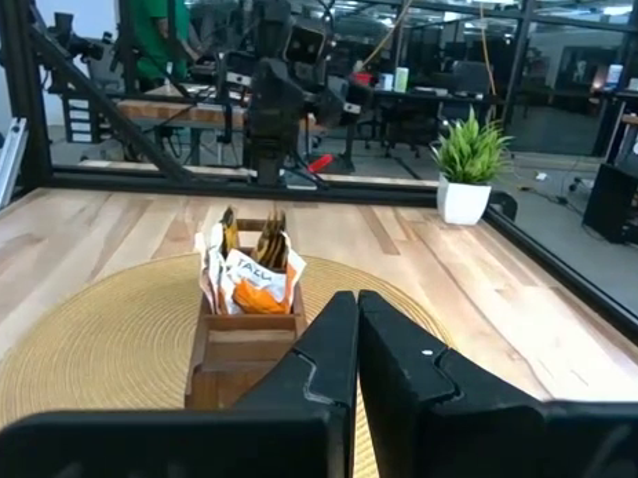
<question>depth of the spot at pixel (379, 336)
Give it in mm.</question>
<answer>82</answer>
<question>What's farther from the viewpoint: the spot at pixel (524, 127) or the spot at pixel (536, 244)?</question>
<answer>spot at pixel (524, 127)</answer>
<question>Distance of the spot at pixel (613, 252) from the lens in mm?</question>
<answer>3061</answer>
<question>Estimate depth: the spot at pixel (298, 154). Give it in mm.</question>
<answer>749</answer>
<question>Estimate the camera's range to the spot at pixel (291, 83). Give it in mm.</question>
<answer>493</answer>
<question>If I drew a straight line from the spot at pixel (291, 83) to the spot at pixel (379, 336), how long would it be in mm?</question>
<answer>454</answer>
